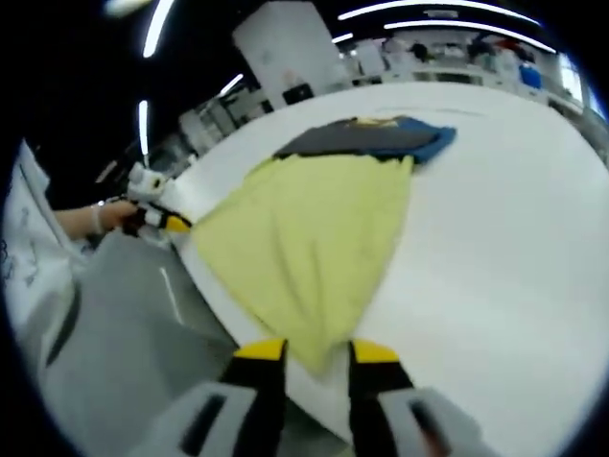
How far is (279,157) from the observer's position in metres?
0.409

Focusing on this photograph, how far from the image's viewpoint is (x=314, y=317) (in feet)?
0.435

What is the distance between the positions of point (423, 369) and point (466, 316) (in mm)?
44

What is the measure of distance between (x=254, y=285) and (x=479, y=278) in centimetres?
19.2

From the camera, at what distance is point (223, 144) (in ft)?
4.165

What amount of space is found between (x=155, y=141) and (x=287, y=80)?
4.508 metres

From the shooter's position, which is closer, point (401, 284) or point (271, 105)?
point (401, 284)

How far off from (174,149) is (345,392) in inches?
254.66

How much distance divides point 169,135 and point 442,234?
647.2cm

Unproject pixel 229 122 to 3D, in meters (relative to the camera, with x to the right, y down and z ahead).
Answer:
(-2.154, -3.075, 4.926)

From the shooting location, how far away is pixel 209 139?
4.990 meters

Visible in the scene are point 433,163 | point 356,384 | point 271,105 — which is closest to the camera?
point 356,384

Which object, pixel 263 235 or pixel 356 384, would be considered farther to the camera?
pixel 263 235

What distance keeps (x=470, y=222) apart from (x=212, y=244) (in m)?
0.320

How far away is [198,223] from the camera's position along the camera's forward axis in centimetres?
37.3

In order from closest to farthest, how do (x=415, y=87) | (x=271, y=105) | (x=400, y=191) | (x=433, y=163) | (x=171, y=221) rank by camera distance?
(x=400, y=191) < (x=433, y=163) < (x=171, y=221) < (x=415, y=87) < (x=271, y=105)

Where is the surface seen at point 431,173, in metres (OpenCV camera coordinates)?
(0.146, -0.068, 0.196)

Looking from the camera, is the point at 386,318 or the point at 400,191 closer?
the point at 386,318

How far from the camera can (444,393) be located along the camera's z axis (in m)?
0.062

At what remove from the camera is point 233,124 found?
16.365 feet

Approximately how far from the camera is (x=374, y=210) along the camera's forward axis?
182 mm

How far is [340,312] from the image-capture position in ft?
0.408

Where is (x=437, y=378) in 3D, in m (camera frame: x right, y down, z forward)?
(0.075, 0.083, 0.071)
